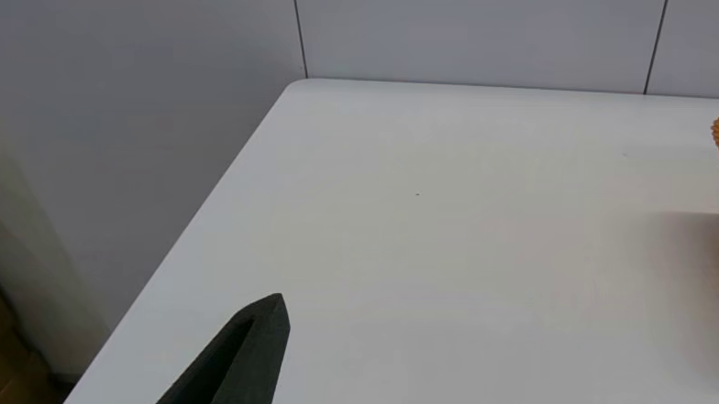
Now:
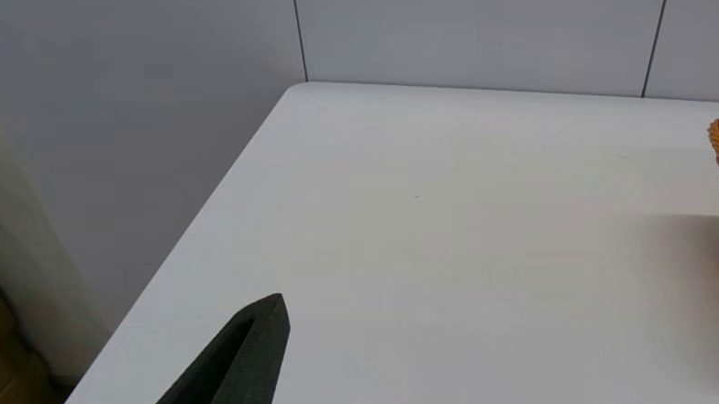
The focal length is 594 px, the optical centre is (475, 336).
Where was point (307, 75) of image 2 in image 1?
[308, 72]
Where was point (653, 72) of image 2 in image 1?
[655, 69]
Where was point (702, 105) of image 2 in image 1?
[705, 103]
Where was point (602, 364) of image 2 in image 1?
[605, 363]
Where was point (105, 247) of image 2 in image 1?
[105, 245]
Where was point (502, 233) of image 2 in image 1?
[503, 231]
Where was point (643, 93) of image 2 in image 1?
[645, 90]
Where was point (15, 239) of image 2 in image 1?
[14, 237]
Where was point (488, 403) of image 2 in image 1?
[489, 403]
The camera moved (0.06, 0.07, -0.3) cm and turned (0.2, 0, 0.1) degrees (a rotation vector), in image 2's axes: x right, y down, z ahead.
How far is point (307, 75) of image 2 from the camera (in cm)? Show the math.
Same point in image 1: (308, 72)
Lens distortion: small
Corrected for the turn = (308, 72) rotated by (-0.2, 0, -0.1) degrees = (308, 75)
Shift in x = 308 - 307 = 1 px, too small to triangulate
Depth by eye: about 67.3 cm
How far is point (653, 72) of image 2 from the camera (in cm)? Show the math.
Same point in image 1: (655, 69)
Lens distortion: small
Corrected for the turn = (655, 69) rotated by (-0.2, 0, -0.1) degrees = (654, 71)
Shift in x = 654 - 653 = 1 px, too small to triangulate
Depth by eye: about 66.8 cm
